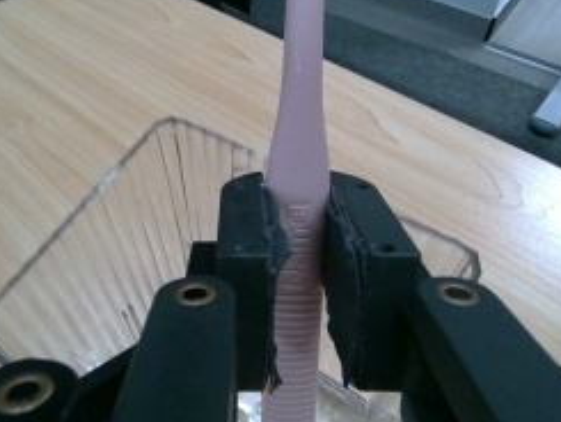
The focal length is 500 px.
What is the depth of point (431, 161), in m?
0.315
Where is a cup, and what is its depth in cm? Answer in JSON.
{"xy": [113, 244], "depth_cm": 17.0}
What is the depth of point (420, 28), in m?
1.482
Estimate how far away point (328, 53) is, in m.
1.420
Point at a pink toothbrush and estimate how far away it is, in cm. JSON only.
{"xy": [298, 141], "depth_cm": 8.8}
